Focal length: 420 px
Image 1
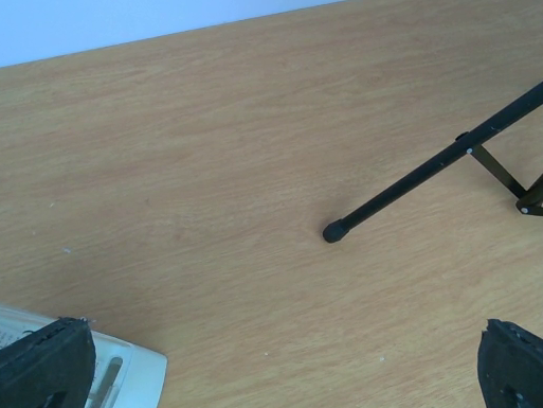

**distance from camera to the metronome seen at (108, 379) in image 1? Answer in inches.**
11.4 inches

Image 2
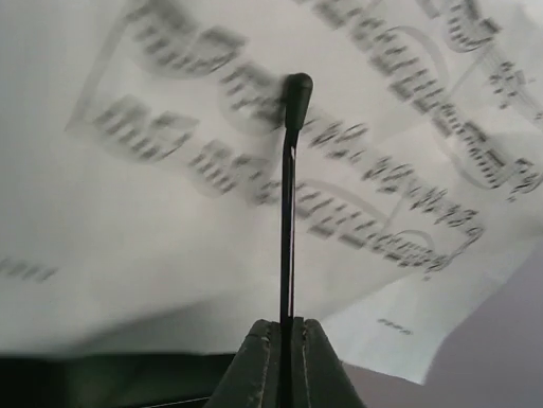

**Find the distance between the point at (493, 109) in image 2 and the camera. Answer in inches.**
5.4 inches

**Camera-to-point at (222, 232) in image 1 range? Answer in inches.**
16.6 inches

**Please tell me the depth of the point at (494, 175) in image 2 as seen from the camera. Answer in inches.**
6.0 inches

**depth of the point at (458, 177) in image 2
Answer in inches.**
5.8 inches

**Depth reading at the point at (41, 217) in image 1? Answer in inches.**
17.2 inches

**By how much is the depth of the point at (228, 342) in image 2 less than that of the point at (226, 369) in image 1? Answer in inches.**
8.6 inches

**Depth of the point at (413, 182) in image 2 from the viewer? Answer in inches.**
5.4 inches

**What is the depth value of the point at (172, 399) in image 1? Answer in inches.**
13.5 inches

